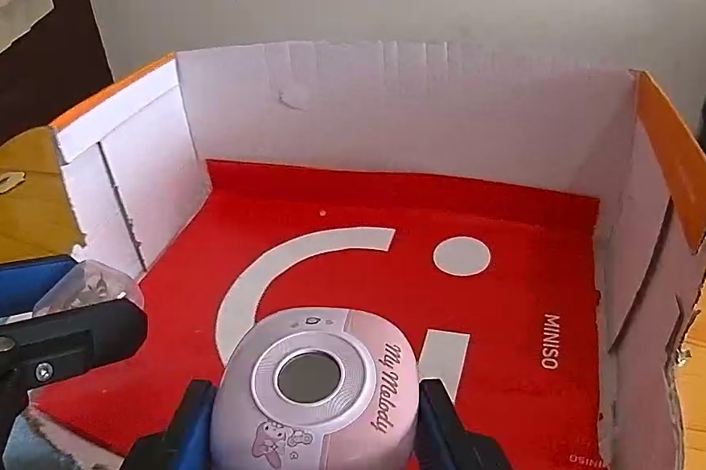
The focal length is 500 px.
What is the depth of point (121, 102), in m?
0.25
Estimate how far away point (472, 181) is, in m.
0.27
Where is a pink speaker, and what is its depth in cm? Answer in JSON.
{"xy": [314, 409], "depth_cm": 10.3}
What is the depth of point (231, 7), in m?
1.25
